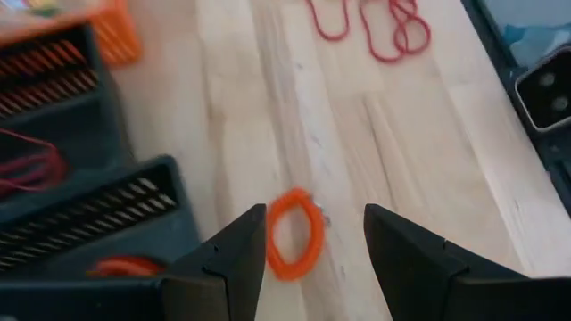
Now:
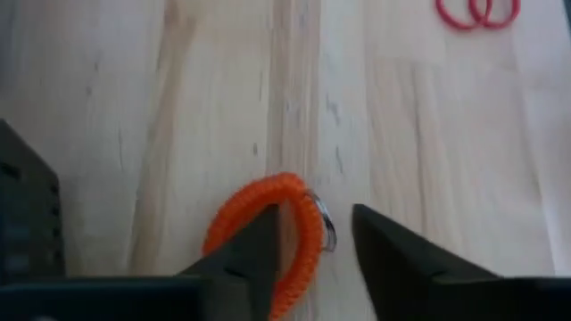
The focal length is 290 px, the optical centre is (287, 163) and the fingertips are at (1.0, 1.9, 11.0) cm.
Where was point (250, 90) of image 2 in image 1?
[263, 142]
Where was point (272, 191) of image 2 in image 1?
[289, 199]
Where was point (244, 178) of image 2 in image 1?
[272, 195]
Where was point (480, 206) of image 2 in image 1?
[432, 179]
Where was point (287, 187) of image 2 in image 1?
[297, 195]
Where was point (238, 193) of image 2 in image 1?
[271, 205]
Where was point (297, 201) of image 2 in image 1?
[302, 200]
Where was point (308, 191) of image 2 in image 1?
[310, 195]
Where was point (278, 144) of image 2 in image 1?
[287, 169]
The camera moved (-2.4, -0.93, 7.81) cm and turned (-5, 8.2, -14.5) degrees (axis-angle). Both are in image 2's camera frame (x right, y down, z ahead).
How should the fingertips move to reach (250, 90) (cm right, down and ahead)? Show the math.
Same point in image 1: (263, 142)
Lens distortion: small
Corrected for the turn = (263, 142) rotated by (5, -8.2, 14.5) degrees = (230, 105)
Disparity in x = 230 - 250 = -20 px
Pixels from centre = 230 - 287 = -57 px
Depth = (focal length * move right - pixels from centre * move ahead) / disparity = (290 * (-2.4) - (-57) * 7.81) / (-20) = (-696 - (-445.17)) / (-20) = -250.83 / (-20) = 12.5 cm
Right of the camera = (x - centre x) * depth / focal length = (250 - 287) * 12.5 / 290 = -1.6 cm
Down from the camera = (y - centre y) * depth / focal length = (90 - 163) * 12.5 / 290 = -3.1 cm
From the fingertips = (right, down, depth) - fingertips = (-1.6, -3.1, 12.5) - (1.0, 1.9, 11.0) = (-2.6, -5.0, 1.5) cm
Would the fingertips close on that exact spot? no
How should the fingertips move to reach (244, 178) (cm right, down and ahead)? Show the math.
Same point in image 1: (272, 195)
Lens distortion: small
Corrected for the turn = (272, 195) rotated by (5, -8.2, 14.5) degrees = (226, 160)
Disparity in x = 226 - 244 = -18 px
Pixels from centre = 226 - 287 = -61 px
Depth = (focal length * move right - pixels from centre * move ahead) / disparity = (290 * (-2.4) - (-61) * 7.81) / (-18) = (-696 - (-476.41)) / (-18) = -219.59 / (-18) = 12.2 cm
Right of the camera = (x - centre x) * depth / focal length = (244 - 287) * 12.2 / 290 = -1.8 cm
Down from the camera = (y - centre y) * depth / focal length = (178 - 163) * 12.2 / 290 = 0.6 cm
From the fingertips = (right, down, depth) - fingertips = (-1.8, 0.6, 12.2) - (1.0, 1.9, 11.0) = (-2.8, -1.3, 1.2) cm
Would the fingertips close on that exact spot? no
